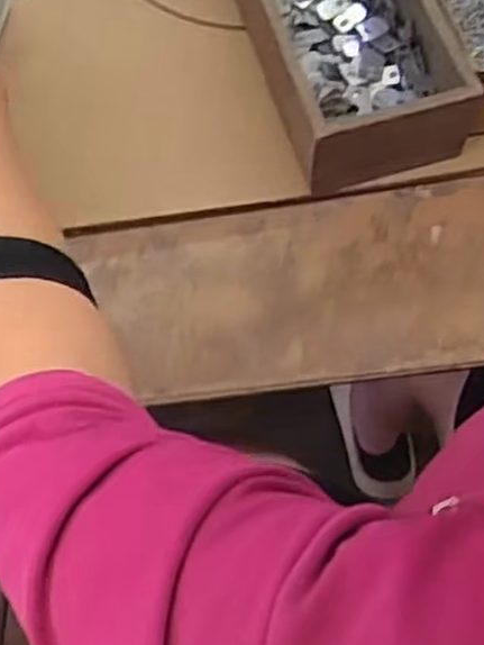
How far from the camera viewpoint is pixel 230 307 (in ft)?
1.65

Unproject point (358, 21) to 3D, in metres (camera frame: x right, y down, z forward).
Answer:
(0.076, -0.198, 0.542)

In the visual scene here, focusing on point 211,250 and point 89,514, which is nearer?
point 89,514

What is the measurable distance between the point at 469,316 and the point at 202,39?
26.6cm

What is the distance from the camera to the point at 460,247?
1.708 feet

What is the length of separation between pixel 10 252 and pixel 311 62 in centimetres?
29.8

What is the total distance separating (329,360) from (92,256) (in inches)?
6.38

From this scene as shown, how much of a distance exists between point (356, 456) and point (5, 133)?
31.61 inches

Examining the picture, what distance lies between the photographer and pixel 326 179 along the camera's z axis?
0.51 m

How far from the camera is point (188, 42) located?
57.5 centimetres

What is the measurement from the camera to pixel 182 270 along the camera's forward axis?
1.687ft

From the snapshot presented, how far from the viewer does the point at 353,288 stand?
50.8cm

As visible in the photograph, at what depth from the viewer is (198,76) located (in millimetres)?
588

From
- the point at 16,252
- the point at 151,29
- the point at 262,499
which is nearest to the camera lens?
the point at 262,499

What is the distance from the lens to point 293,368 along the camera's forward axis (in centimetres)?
48.9

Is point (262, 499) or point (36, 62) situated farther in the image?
point (36, 62)

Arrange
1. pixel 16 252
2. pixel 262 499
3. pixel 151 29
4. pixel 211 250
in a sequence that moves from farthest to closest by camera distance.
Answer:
pixel 151 29, pixel 211 250, pixel 16 252, pixel 262 499

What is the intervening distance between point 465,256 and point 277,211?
119 millimetres

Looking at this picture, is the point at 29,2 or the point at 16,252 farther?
the point at 29,2

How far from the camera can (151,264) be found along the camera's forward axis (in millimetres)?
515

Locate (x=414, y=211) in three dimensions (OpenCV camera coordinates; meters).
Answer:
(0.110, -0.071, 0.532)

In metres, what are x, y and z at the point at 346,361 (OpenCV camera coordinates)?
(0.061, 0.023, 0.492)

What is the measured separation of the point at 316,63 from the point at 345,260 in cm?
13.1
